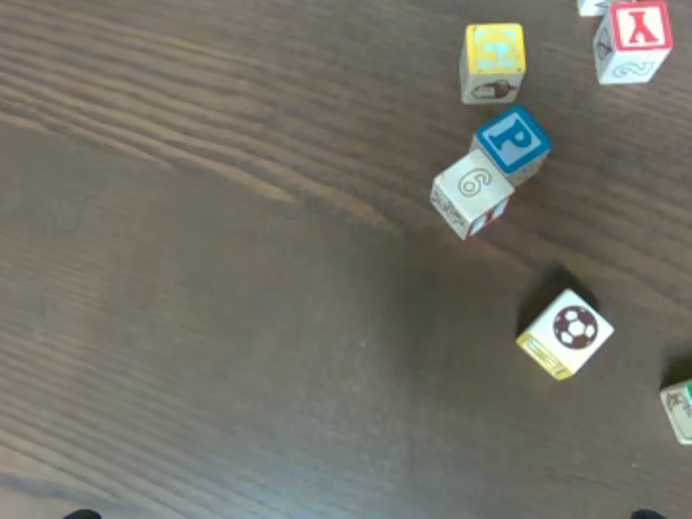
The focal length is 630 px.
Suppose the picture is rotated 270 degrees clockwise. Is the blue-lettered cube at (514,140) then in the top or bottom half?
top

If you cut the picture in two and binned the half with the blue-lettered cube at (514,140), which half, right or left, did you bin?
right

